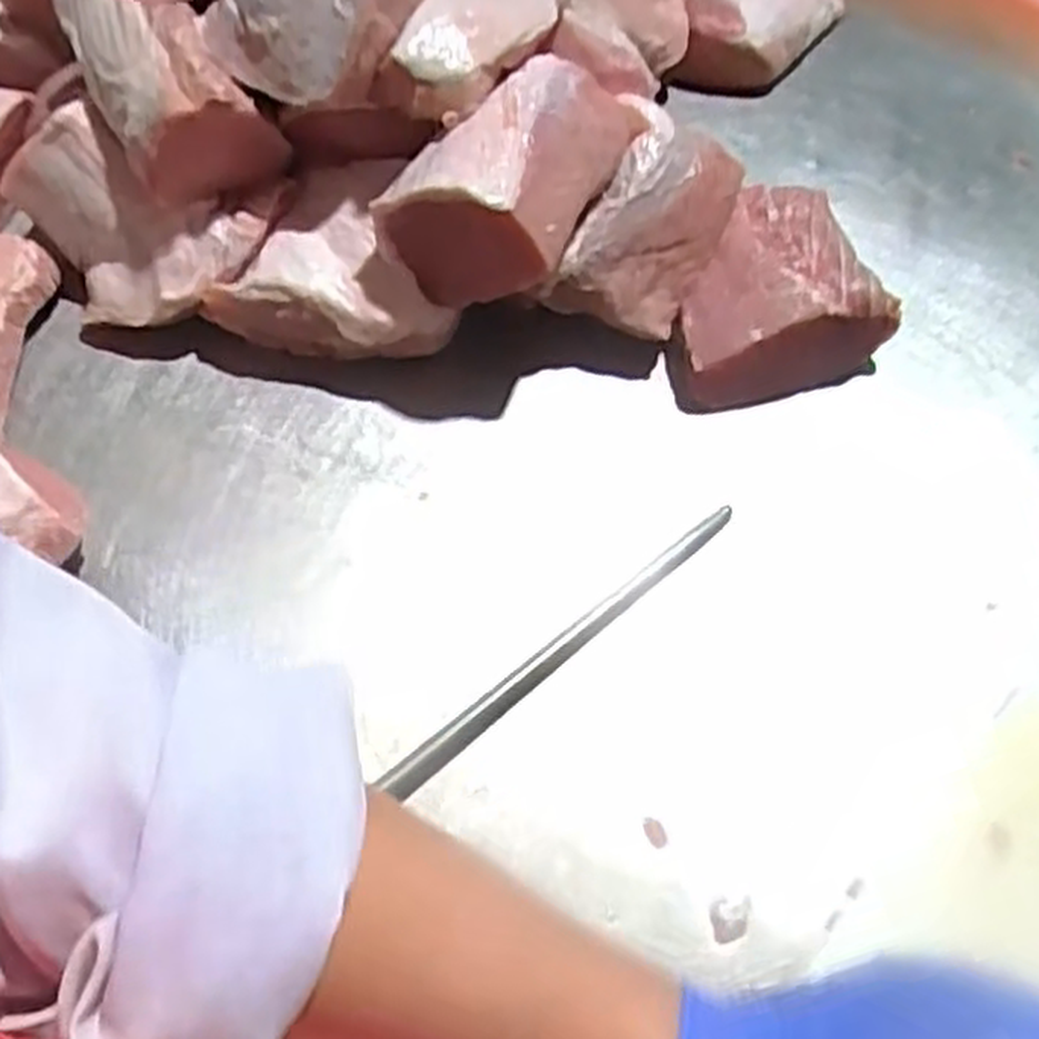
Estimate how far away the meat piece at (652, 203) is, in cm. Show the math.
Edges: (688, 127), (605, 323)
Real size ≈ 14.6 cm
Size in pixels = √((688 − 605)² + (323 − 127)²) = 213 px
Focal length ≈ 1050 px
Distance = focal length × real size ÷ size in pixels = 1050 × 14.6 ÷ 213 = 72.0 cm
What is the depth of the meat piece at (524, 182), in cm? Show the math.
Edges: (424, 294), (629, 106)
Real size ≈ 17.9 cm
Size in pixels = √((629 − 424)² + (294 − 106)²) = 278 px
Distance = focal length × real size ÷ size in pixels = 1050 × 17.9 ÷ 278 = 67.6 cm
